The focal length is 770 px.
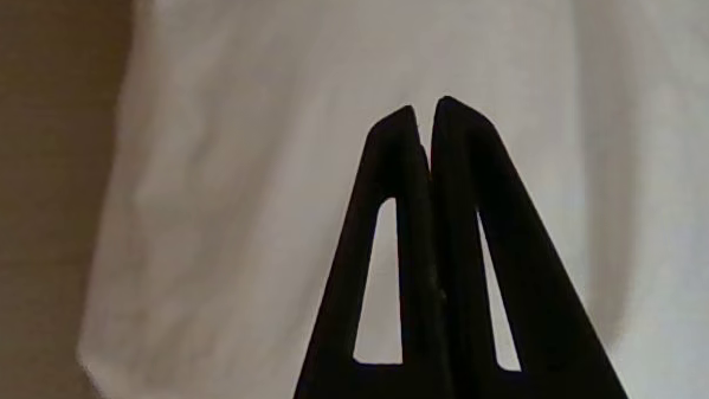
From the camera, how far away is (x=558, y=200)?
33.9 cm

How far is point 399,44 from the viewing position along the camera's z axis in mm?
345

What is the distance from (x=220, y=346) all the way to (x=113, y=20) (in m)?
0.702

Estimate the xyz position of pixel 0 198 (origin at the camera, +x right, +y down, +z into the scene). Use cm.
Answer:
(-38.1, -0.2, 83.4)

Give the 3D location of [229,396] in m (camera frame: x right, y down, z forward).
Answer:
(-0.053, 0.084, 0.333)

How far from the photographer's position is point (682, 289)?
1.127 ft

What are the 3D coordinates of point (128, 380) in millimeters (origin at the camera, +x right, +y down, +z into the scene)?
(-111, 90, 386)

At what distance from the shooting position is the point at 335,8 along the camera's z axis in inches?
13.48

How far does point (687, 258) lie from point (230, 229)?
206 millimetres

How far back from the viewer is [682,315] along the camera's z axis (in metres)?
0.340

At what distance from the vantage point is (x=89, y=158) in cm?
87.5

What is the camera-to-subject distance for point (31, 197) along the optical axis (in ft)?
2.767

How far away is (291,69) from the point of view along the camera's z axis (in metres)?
0.335

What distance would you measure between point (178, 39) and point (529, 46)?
165 millimetres

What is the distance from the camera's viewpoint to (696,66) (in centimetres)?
38.6
